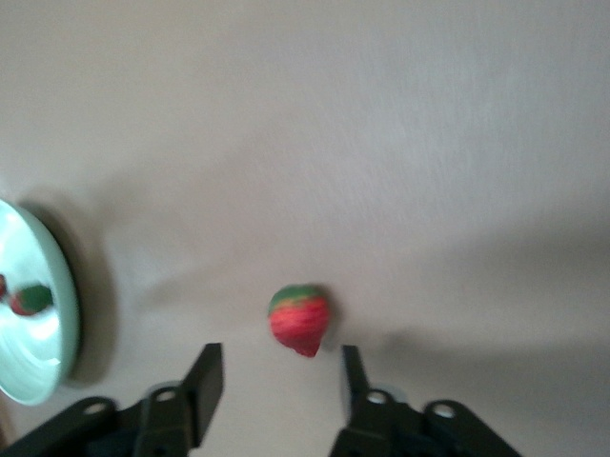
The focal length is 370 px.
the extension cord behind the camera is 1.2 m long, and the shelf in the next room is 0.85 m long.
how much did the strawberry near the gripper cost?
can't tell from a photo

What is the Euclidean distance between the spot at pixel 307,57 and the spot at pixel 145,76 (m)? Tell me briefly.
Close to 0.131 m.

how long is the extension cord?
1.2 m

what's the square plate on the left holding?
the dish on the left is actually round, and it has strawberries in it.

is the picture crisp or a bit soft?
a bit soft and blurry

At what distance from the camera does the berry @ 300,320 appear (m)? Tell me briefly.
Depth: 0.187 m.

